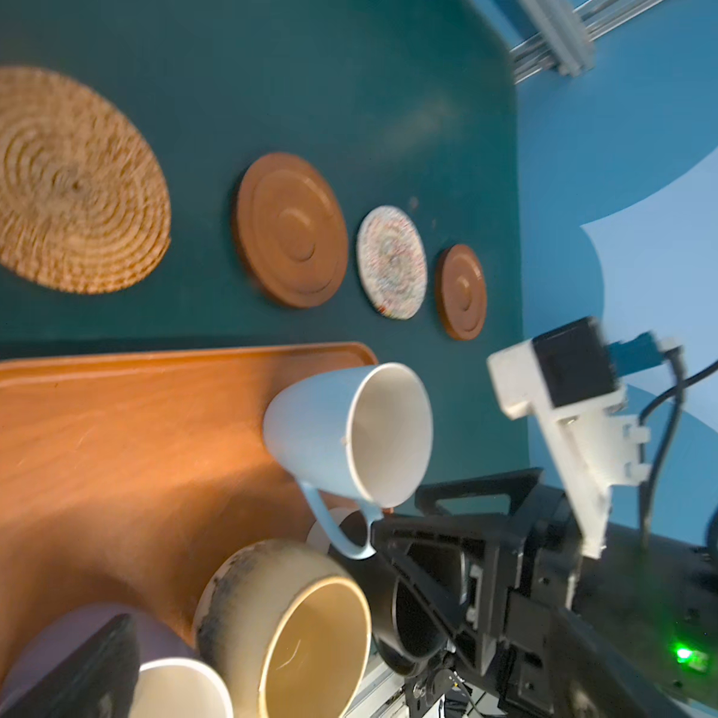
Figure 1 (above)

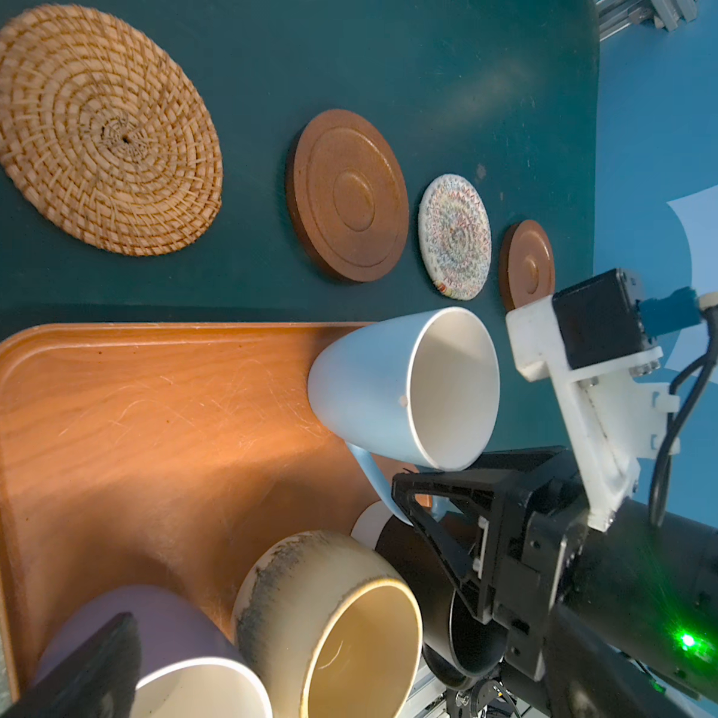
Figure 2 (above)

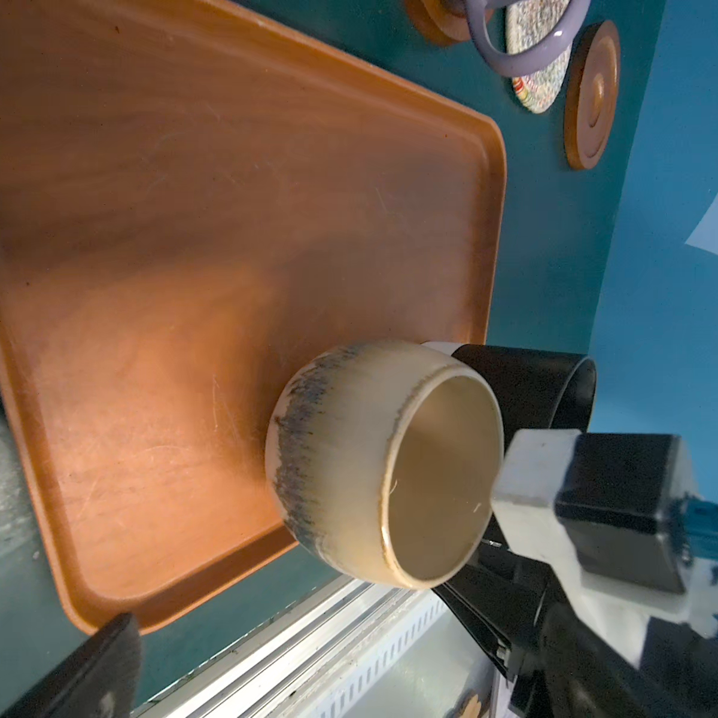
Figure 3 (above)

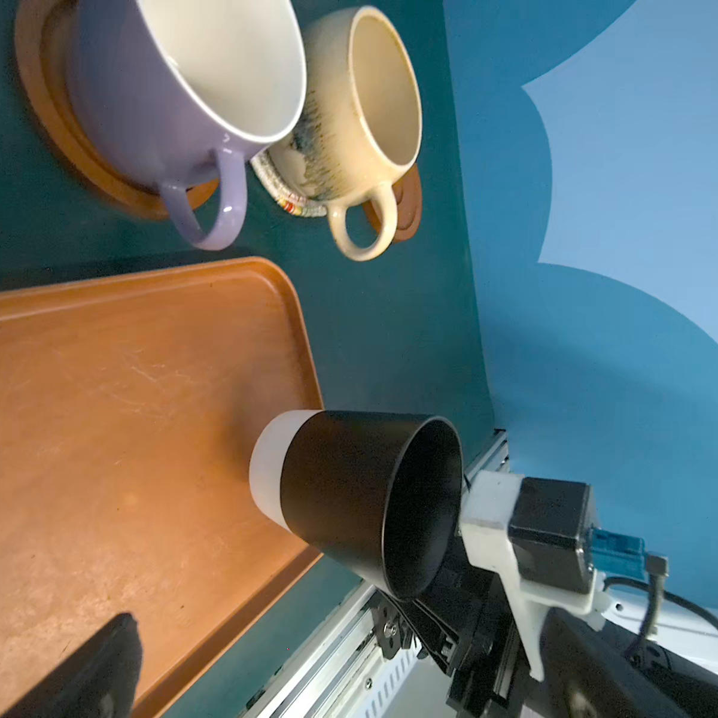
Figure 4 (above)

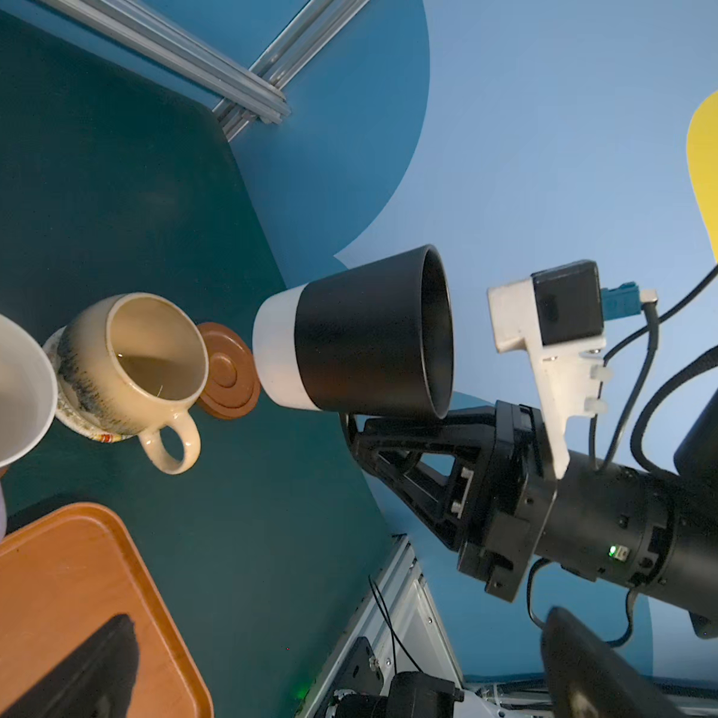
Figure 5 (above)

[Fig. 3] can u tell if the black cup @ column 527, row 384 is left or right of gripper right
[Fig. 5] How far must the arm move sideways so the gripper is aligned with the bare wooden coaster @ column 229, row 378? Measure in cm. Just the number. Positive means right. -12.3
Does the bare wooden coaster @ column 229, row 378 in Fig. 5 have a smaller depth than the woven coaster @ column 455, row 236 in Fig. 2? No
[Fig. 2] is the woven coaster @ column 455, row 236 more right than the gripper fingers Yes
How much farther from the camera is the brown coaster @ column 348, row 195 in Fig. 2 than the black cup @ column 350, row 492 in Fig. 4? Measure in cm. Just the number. 8.7
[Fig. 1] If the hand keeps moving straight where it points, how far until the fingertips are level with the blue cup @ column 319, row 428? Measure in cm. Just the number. 14.3
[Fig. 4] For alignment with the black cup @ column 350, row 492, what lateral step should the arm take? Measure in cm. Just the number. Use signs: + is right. 0.8
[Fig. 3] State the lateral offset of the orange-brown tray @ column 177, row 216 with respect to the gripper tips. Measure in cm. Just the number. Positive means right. -5.8
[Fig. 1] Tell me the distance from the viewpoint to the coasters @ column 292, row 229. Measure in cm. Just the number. 31.4
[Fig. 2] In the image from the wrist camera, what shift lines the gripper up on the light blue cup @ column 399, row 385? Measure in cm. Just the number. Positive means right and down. [3.2, -0.3]
